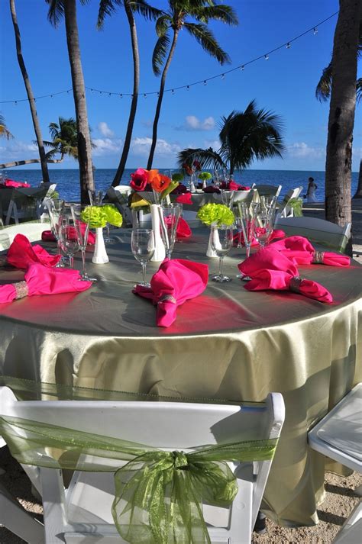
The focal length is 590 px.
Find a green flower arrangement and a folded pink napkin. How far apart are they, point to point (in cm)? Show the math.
Green flower arrangement: pixel (101, 216), depth ~ 199.1 cm
Folded pink napkin: pixel (279, 275), depth ~ 175.1 cm
Offset across the image ~ 59.3 cm
Depth offset = 199.1 - 175.1 = 24.0 cm
Total distance = sqrt(offset across the image**2 + depth offset**2) = sqrt(59.3**2 + 24.0**2) = 64.0 cm
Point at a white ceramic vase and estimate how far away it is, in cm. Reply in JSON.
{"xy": [157, 233], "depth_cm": 211.5}
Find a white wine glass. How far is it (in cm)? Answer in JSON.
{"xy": [143, 249], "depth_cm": 174.1}
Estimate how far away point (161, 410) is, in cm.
114.7
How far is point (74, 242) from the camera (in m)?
1.886
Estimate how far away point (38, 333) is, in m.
1.497
